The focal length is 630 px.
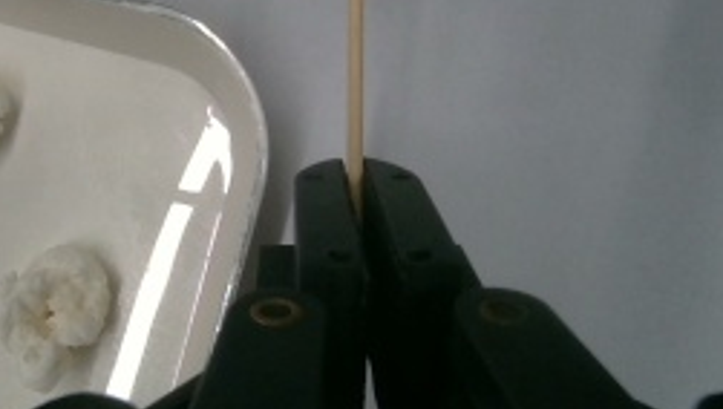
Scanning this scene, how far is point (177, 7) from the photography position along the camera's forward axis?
13.5 centimetres

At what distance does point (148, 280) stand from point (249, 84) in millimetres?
49

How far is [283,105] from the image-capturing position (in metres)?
0.136

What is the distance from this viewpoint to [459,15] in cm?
13.8

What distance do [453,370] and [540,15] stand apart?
9.4 centimetres

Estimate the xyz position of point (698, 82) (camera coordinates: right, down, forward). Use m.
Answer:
(0.070, -0.026, 0.139)

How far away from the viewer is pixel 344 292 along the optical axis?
76mm

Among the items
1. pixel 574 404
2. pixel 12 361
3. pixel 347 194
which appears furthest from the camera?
pixel 12 361

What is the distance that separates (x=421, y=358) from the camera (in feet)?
0.246

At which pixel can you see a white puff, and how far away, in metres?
[56, 306], 0.120 metres

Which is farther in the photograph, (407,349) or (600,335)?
(600,335)

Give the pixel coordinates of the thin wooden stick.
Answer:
(358, 4)

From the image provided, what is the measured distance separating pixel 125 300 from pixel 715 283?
124 millimetres

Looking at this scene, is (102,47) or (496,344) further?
(102,47)

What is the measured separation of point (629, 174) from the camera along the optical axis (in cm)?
13.8

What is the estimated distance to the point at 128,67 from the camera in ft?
0.431

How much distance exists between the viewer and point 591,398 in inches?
2.28

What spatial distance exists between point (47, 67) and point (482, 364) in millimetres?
115

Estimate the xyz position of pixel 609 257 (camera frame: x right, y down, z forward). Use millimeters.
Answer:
(51, 11, 138)
